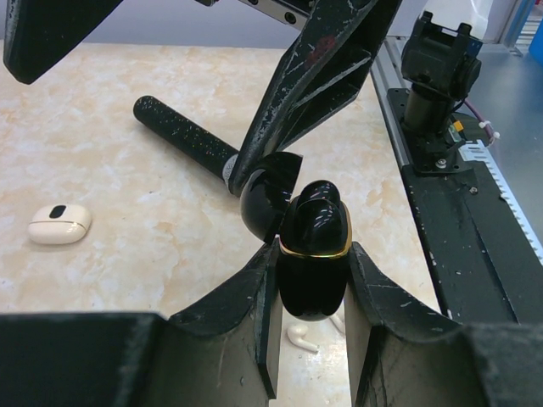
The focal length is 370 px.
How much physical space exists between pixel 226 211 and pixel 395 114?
296 millimetres

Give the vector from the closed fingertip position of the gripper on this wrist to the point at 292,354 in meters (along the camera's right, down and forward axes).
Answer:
(0.001, 0.109, 0.163)

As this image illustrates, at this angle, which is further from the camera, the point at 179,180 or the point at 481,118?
the point at 481,118

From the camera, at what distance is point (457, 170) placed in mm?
443

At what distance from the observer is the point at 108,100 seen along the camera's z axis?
575 mm

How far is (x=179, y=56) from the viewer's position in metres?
0.67

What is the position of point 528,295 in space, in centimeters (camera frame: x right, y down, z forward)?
(25.0, 9.0, 33.0)

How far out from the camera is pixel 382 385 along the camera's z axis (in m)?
0.06

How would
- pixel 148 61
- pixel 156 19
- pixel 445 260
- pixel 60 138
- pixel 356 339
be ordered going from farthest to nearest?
pixel 156 19 → pixel 148 61 → pixel 60 138 → pixel 445 260 → pixel 356 339

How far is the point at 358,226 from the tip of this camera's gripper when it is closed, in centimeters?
26.6

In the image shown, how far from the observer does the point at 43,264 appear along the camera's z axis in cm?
38.0

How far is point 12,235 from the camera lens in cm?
40.6

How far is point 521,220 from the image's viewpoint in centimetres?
39.4

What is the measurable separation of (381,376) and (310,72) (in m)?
0.09

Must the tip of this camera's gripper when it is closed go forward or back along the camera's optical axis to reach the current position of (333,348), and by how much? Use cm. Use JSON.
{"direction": "forward", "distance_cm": 16.4}

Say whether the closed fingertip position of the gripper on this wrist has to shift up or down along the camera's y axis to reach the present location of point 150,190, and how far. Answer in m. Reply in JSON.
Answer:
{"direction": "up", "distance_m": 0.035}

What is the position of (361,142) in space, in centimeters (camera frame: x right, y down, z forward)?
(12.6, -8.6, 50.1)

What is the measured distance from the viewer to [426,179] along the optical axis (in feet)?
1.46

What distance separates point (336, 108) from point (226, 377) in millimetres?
133

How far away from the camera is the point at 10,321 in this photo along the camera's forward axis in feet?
0.12

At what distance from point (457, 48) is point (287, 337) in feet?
1.15

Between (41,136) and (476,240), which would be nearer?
(476,240)

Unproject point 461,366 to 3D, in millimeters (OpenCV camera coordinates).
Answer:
(18, 15, 33)

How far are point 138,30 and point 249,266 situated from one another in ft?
2.48

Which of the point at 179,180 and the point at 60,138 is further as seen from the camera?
the point at 60,138

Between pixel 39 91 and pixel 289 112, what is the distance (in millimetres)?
601

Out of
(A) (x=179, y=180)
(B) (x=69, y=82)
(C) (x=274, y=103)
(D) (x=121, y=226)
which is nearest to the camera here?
(C) (x=274, y=103)
